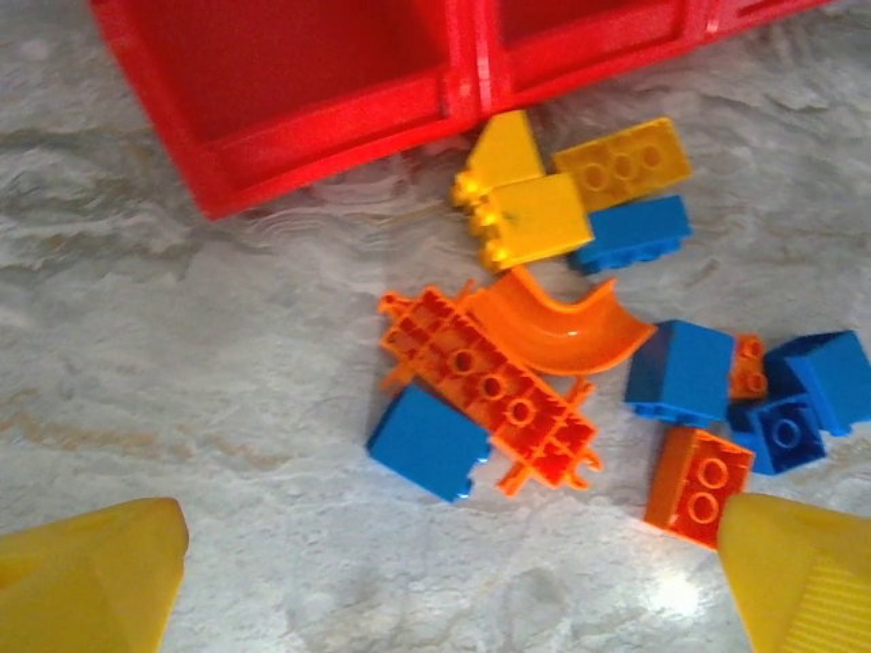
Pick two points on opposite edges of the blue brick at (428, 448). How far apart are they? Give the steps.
Actual size: about 3.2 cm
Edges: (410, 480), (452, 407)
Apparent size = sqrt((452 - 410)^2 + (480 - 407)^2) = 84 px
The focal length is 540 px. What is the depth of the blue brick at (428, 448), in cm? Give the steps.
Distance = focal length * actual size / apparent size = 540 * 3.2 / 84 = 20.6 cm
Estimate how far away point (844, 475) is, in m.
0.27
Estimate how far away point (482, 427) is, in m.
0.21
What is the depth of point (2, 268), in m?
0.21
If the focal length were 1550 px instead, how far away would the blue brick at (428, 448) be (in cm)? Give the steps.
Distance = focal length * actual size / apparent size = 1550 * 3.2 / 84 = 59.0 cm
